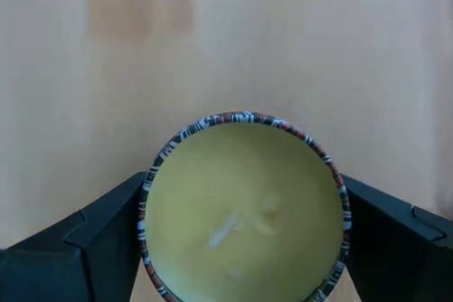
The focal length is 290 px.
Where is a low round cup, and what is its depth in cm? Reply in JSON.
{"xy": [243, 208], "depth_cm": 8.7}
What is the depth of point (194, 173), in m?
0.09
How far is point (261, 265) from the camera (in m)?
0.09
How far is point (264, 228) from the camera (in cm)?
8.7
